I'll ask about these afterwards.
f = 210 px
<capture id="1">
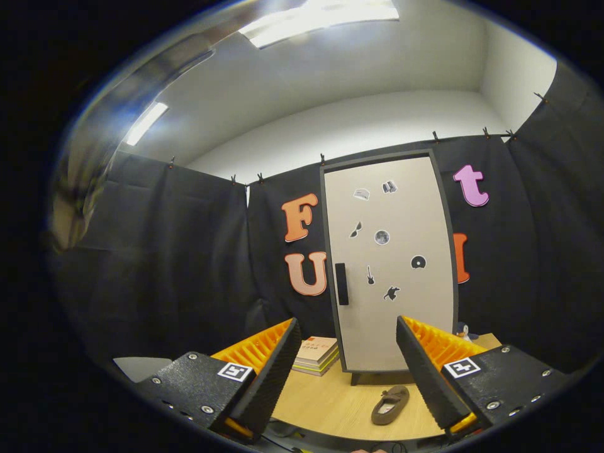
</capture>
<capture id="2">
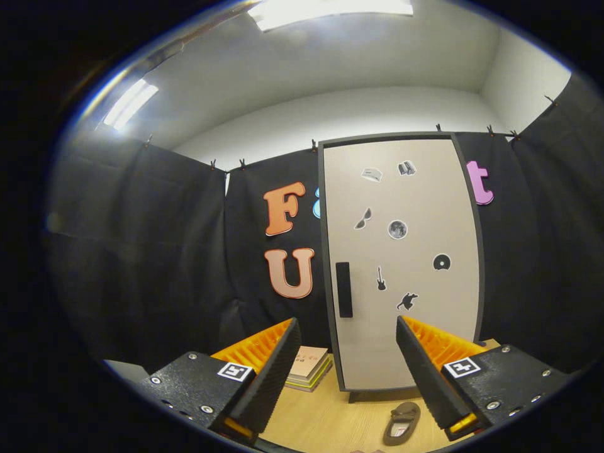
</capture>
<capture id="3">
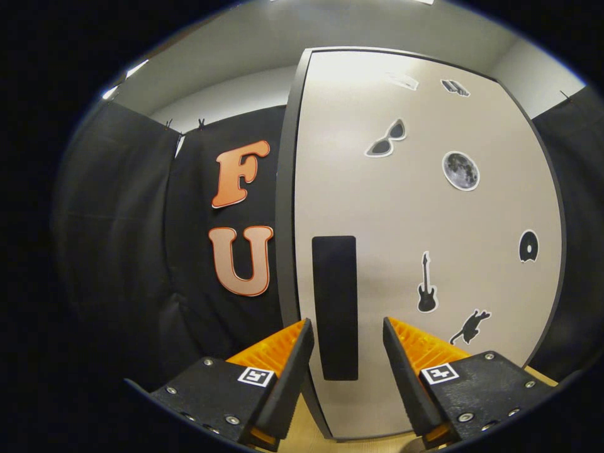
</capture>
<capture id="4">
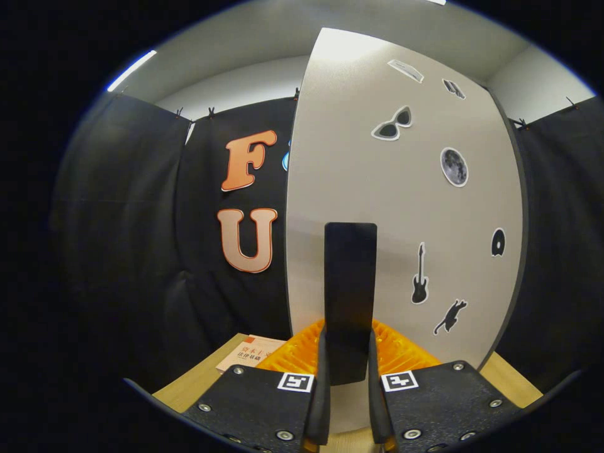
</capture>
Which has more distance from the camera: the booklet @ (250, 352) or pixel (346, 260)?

the booklet @ (250, 352)

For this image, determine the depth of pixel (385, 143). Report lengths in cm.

16.1 centimetres

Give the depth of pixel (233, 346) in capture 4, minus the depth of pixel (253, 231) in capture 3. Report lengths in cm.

-22.9 centimetres

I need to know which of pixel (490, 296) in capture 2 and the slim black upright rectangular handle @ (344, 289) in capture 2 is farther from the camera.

pixel (490, 296) in capture 2

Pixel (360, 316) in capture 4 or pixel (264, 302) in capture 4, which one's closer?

pixel (360, 316) in capture 4

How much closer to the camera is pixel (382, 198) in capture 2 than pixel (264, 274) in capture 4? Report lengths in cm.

38.7 centimetres

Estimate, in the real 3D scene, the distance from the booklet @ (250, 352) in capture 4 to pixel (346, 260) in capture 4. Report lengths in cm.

57.1 centimetres

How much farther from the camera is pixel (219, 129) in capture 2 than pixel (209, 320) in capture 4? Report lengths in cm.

131.5 centimetres

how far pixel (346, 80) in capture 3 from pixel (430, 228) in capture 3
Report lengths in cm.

23.0 centimetres

